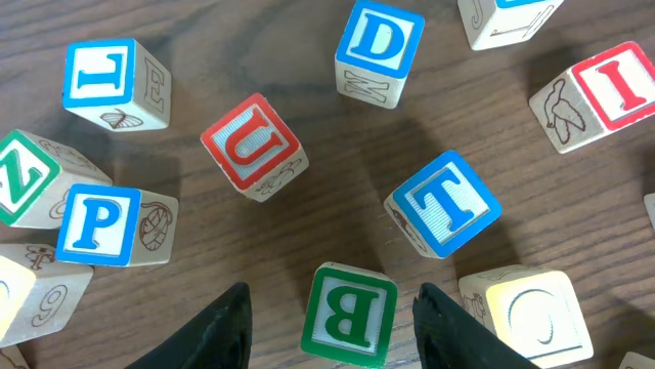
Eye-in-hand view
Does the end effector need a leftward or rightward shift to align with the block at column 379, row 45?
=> Right, as far as I can tell.
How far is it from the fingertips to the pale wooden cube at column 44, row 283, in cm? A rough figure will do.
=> 11 cm, roughly.
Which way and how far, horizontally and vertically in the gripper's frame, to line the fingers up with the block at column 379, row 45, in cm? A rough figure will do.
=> It's 2 cm right and 6 cm up.
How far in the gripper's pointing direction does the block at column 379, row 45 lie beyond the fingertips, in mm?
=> Estimated 71 mm.
